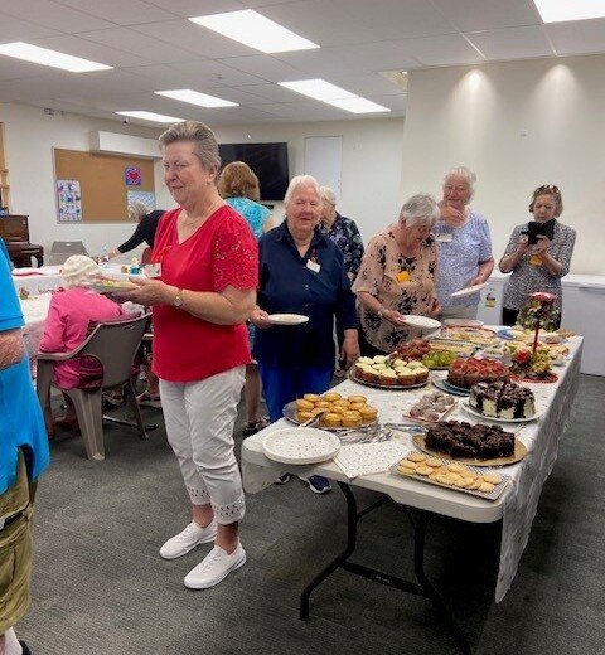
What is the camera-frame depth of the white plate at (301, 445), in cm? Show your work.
Edge pixels: (262, 445), (340, 445)
Actual size across the line of sight ≈ 19.5 cm
Apparent size = 340 − 262 = 78 px
Focal length ≈ 540 px
Distance = focal length × actual size / apparent size = 540 × 19.5 / 78 = 135.0 cm
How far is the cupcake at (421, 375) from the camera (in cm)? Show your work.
Edge pixels: (420, 363), (420, 385)
Actual size across the line of sight ≈ 7.4 cm
Apparent size = 385 − 363 = 22 px
Distance = focal length × actual size / apparent size = 540 × 7.4 / 22 = 181.6 cm
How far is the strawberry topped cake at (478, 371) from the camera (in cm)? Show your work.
Edge pixels: (447, 377), (508, 370)
Actual size across the line of sight ≈ 20.6 cm
Apparent size = √((508 − 447)² + (377 − 370)²) = 61 px
Distance = focal length × actual size / apparent size = 540 × 20.6 / 61 = 182.4 cm
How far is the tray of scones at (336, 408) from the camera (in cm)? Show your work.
Edge pixels: (285, 406), (377, 419)
Actual size across the line of sight ≈ 26.1 cm
Apparent size = √((377 − 285)² + (419 − 406)²) = 93 px
Distance = focal length × actual size / apparent size = 540 × 26.1 / 93 = 151.5 cm
